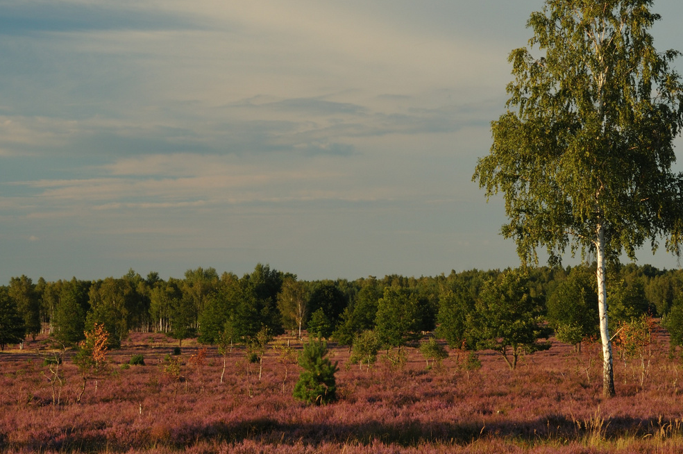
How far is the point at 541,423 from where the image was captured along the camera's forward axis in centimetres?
1497

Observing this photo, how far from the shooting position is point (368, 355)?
127 feet

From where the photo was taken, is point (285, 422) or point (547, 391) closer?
point (285, 422)

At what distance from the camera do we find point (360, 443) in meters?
12.0

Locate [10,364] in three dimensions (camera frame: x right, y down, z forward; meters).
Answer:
(-28.49, 11.84, 51.78)

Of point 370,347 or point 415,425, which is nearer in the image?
point 415,425

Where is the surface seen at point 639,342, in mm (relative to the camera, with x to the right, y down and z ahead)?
(13198, 5153, 27008)

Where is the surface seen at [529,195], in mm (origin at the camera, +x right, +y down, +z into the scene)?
(6818, -1115, 22147)

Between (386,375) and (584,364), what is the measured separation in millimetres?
11247

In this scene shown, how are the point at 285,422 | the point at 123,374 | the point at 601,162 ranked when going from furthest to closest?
the point at 123,374 > the point at 601,162 > the point at 285,422

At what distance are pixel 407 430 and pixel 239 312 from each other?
5414cm

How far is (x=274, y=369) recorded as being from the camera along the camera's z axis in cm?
4151

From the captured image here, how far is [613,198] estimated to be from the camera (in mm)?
20291

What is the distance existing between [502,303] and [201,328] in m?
41.7

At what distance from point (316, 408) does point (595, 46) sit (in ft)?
52.5

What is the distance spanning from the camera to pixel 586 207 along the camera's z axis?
2054 cm

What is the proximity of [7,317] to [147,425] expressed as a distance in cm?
7030

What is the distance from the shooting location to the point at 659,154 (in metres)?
21.6

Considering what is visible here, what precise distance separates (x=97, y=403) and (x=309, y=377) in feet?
28.1

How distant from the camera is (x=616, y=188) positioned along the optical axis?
20707 mm

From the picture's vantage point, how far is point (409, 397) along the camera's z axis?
20.8m

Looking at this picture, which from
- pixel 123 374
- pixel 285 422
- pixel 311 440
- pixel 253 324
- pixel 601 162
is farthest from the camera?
pixel 253 324
